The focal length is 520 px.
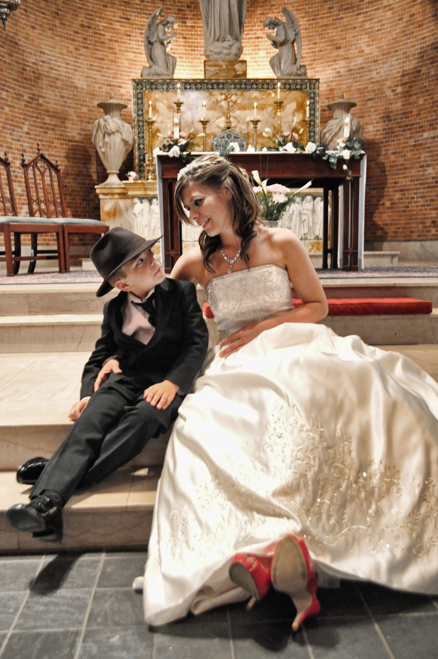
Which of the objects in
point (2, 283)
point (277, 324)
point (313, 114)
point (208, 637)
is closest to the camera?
point (208, 637)

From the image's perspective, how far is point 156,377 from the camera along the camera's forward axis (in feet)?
7.12

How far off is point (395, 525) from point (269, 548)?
0.40 metres

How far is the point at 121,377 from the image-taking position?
7.03ft

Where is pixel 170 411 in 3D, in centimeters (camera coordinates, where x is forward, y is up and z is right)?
(202, -32, -19)

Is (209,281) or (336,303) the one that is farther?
(336,303)

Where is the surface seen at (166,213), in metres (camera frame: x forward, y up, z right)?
(5.28, 1.18, -0.53)

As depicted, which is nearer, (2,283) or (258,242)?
(258,242)

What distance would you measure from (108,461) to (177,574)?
0.62m

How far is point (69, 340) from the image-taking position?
12.8ft

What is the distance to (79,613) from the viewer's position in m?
1.55

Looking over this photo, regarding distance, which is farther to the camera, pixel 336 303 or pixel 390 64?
pixel 390 64

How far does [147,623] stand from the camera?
1.51 metres

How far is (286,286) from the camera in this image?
7.68ft

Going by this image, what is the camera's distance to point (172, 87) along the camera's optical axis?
8.03 meters

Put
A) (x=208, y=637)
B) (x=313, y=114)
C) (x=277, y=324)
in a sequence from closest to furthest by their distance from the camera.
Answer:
(x=208, y=637) → (x=277, y=324) → (x=313, y=114)

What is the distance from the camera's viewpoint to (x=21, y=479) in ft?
6.58

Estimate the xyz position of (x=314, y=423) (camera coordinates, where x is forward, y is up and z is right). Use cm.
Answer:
(163, -30, 30)

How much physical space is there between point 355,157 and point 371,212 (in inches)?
152

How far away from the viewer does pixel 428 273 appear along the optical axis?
213 inches

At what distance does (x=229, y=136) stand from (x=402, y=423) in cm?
688

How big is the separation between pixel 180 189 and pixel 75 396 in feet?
3.93

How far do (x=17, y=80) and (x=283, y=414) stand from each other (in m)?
8.00
